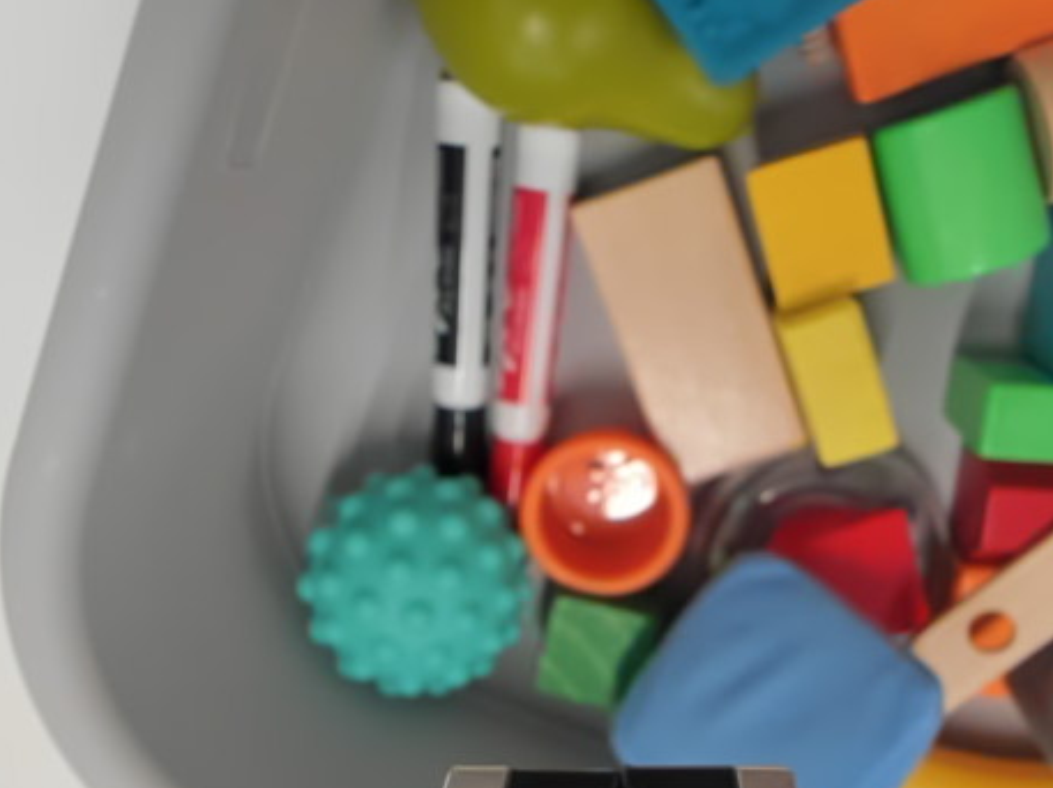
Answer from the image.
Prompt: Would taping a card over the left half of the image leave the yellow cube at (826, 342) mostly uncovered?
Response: yes

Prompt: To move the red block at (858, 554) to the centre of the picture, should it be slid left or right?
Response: left

